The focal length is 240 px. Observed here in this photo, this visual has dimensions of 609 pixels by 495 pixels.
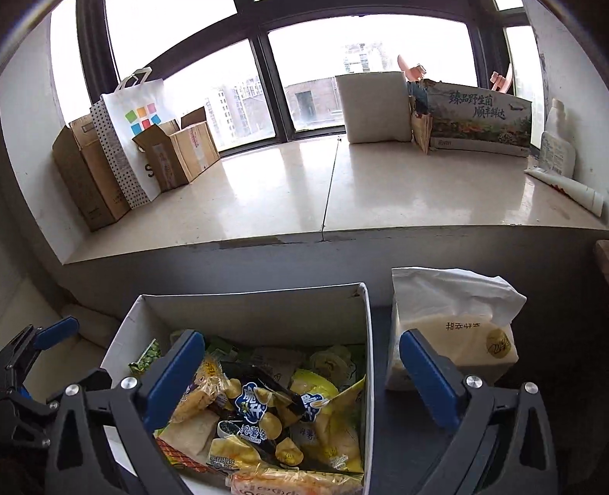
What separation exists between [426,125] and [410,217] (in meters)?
0.278

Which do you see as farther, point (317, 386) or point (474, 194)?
point (474, 194)

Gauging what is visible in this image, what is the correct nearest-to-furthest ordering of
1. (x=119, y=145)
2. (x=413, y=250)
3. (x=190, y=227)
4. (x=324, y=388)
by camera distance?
1. (x=324, y=388)
2. (x=413, y=250)
3. (x=190, y=227)
4. (x=119, y=145)

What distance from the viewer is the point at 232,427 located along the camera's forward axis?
0.522 feet

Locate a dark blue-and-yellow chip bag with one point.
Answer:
[261, 418]

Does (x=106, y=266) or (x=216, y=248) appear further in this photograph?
(x=106, y=266)

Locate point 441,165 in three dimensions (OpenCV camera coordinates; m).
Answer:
(0.247, -0.152, 0.360)

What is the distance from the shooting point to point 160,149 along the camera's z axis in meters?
0.554

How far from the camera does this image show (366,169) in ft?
1.281

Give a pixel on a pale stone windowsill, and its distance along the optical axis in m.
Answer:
(288,190), 0.381 m

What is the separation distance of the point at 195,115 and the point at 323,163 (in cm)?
57.1

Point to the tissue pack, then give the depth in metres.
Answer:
(454,329), 0.178 metres

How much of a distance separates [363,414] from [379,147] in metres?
0.514

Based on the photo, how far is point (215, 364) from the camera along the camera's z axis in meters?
0.222

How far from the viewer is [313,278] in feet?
1.007

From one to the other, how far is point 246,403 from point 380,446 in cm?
14.7

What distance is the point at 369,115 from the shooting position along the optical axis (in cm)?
48.3

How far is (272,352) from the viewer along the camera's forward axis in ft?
0.892

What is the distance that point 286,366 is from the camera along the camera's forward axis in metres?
0.251

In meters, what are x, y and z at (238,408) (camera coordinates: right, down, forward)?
(-0.059, 0.142, 0.170)
